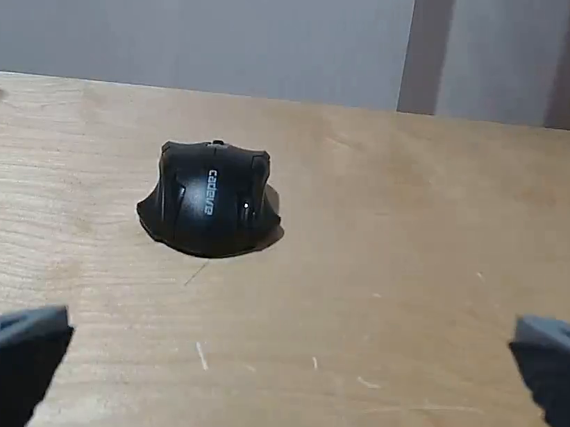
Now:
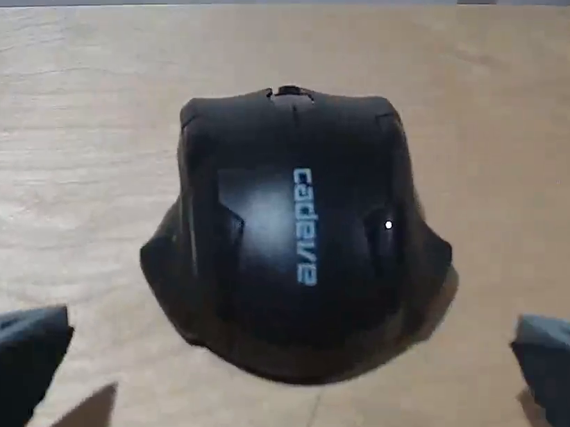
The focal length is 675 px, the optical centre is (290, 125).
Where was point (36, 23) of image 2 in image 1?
[63, 89]
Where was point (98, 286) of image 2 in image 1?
[110, 221]
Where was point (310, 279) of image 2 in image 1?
[206, 217]
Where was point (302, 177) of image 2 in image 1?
[209, 176]
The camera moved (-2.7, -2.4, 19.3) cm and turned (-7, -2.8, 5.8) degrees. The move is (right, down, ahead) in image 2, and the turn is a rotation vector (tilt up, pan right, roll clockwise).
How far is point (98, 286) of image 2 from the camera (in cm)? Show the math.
Match in image 1: (110, 221)
Lens distortion: small
Corrected for the turn = (110, 221) rotated by (7, 2.8, -5.8) degrees = (153, 153)
Shift in y = 153 - 286 = -133 px
Pixels from centre = 153 - 125 = 28 px
Depth = (focal length * move down - pixels from centre * move ahead) / shift = (675 * (-2.4) - 28 * 19.3) / (-133) = (-1620 - 540.4) / (-133) = -2160.4 / (-133) = 16.2 cm
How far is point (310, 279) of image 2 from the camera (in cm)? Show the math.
Match in image 1: (206, 217)
Lens distortion: small
Corrected for the turn = (206, 217) rotated by (7, 2.8, -5.8) degrees = (245, 140)
Shift in y = 140 - 279 = -139 px
Pixels from centre = 140 - 125 = 15 px
Depth = (focal length * move down - pixels from centre * move ahead) / shift = (675 * (-2.4) - 15 * 19.3) / (-139) = (-1620 - 289.5) / (-139) = -1909.5 / (-139) = 13.7 cm
